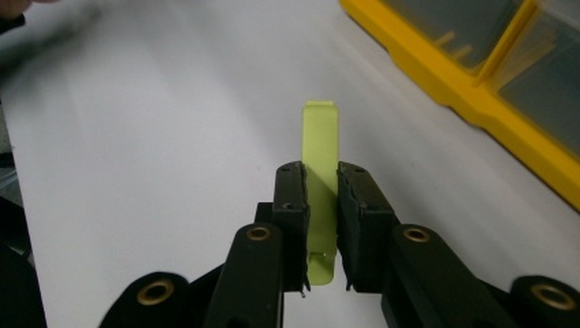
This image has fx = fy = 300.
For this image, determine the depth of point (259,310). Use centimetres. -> Roughly 4.7 centimetres from the viewpoint.
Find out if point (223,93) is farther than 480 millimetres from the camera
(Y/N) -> N
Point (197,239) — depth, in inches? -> The camera is 7.9 inches from point (197,239).
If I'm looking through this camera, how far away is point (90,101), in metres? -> Approximately 0.270 metres.
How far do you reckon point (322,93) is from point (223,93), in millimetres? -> 81 millimetres
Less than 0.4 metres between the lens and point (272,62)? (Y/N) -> Y
